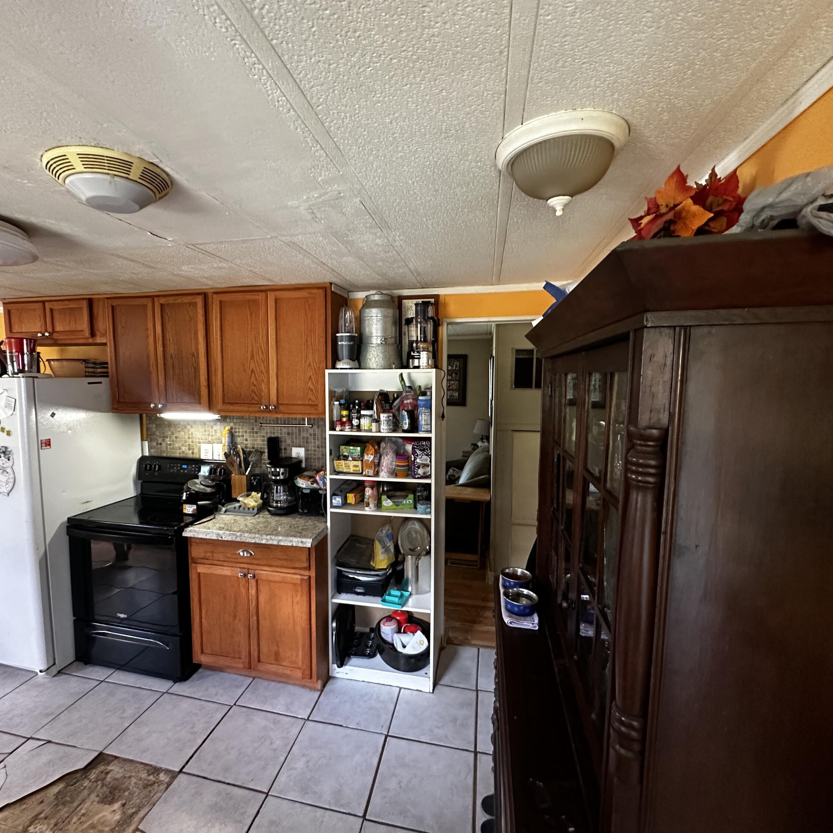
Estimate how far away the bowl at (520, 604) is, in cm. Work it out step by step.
Edge pixels: (504, 601), (538, 601)
True span ≈ 12.2 cm
Span in pixels = 538 - 504 = 34 px
Focal length ≈ 450 px
Depth = focal length * true span / span in pixels = 450 * 12.2 / 34 = 161.5 cm
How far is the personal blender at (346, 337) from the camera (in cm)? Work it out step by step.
Edge pixels: (347, 305), (346, 368)
True span ≈ 37.0 cm
Span in pixels = sqrt((347 - 346)^2 + (368 - 305)^2) = 63 px
Depth = focal length * true span / span in pixels = 450 * 37.0 / 63 = 264.3 cm
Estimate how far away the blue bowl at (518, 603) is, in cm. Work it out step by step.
Edge pixels: (504, 602), (537, 602)
True span ≈ 12.1 cm
Span in pixels = 537 - 504 = 33 px
Depth = focal length * true span / span in pixels = 450 * 12.1 / 33 = 165.0 cm
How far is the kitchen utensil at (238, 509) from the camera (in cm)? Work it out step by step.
Edge pixels: (222, 506), (260, 510)
True span ≈ 25.1 cm
Span in pixels = sqrt((260 - 222)^2 + (510 - 506)^2) = 38 px
Depth = focal length * true span / span in pixels = 450 * 25.1 / 38 = 297.2 cm
